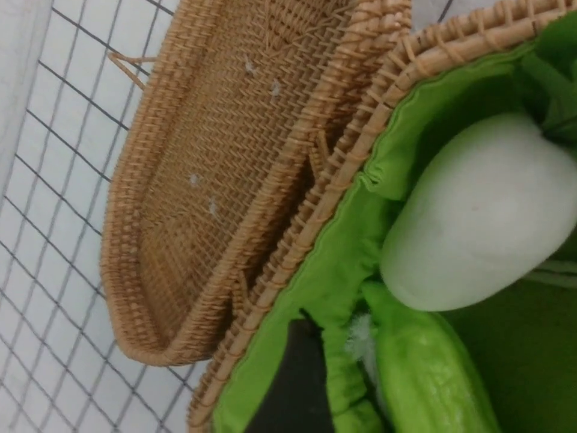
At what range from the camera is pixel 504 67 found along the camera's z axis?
6.60 inches

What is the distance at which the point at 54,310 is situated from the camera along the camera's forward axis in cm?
50.4

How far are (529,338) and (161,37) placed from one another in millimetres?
323

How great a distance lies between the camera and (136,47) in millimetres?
420

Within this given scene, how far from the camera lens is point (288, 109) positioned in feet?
1.06

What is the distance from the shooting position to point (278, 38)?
1.073 ft

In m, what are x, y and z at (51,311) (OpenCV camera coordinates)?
(-0.226, 0.090, 0.507)

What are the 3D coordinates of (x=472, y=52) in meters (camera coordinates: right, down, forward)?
(0.054, -0.048, 0.164)

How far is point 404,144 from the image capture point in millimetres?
192

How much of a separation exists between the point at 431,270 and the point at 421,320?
0.03 metres

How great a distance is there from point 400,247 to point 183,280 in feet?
0.66

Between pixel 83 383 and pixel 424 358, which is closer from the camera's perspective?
pixel 424 358

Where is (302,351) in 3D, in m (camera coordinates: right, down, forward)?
(0.003, 0.025, 0.099)

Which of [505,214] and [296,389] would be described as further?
[505,214]

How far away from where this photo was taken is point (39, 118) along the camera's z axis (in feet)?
1.62

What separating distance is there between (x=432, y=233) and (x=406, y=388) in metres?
0.06

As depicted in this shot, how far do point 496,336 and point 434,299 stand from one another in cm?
4.3

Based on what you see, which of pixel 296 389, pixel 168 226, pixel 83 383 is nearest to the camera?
pixel 296 389

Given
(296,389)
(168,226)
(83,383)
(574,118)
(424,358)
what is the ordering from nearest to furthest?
(296,389) → (574,118) → (424,358) → (168,226) → (83,383)

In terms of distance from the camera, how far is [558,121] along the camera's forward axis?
0.548ft

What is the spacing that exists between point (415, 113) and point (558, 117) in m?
0.04

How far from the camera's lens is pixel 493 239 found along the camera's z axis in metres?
0.18
